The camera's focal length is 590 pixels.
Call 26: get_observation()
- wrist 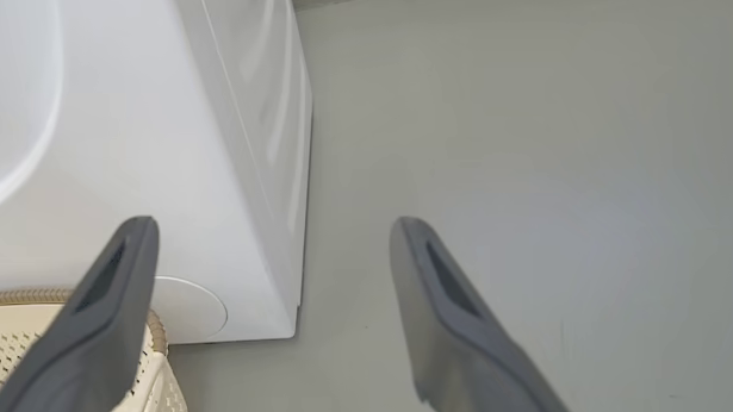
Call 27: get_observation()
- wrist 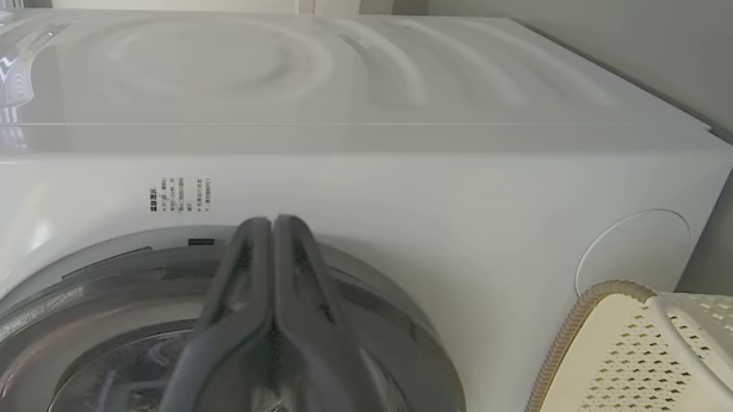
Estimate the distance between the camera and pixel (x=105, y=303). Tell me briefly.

Close to 39.4 cm.

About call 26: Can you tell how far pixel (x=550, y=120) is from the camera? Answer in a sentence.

It's about 71.1 cm away.

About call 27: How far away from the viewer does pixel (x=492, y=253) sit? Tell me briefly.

Somewhere near 49.8 cm.

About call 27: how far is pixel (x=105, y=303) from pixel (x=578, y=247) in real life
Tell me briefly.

Roughly 37.0 cm in a straight line.

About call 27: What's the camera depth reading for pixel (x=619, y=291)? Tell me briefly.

Close to 48.5 cm.

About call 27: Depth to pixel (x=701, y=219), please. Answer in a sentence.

Its depth is about 52.5 cm.

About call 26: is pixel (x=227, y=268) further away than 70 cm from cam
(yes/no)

No.

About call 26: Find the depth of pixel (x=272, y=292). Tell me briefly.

Around 48.7 cm.

